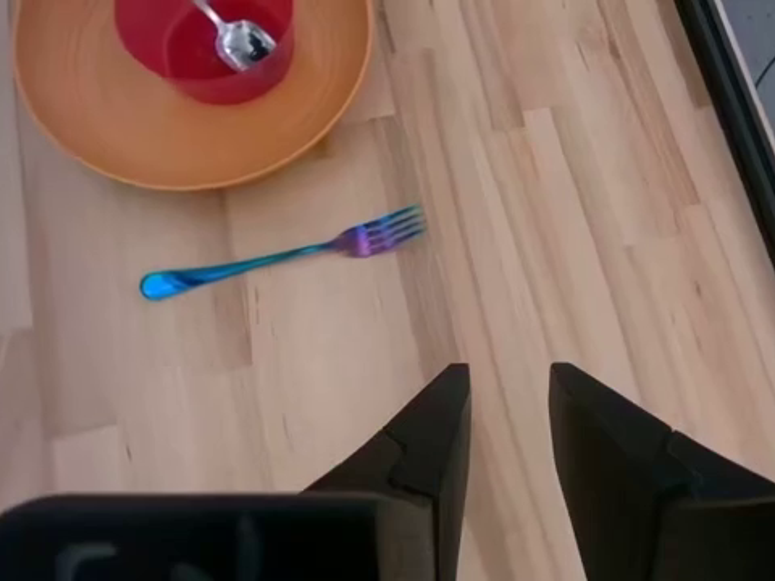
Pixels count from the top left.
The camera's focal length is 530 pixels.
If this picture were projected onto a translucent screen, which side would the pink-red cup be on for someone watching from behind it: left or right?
right

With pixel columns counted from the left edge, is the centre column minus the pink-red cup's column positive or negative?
positive

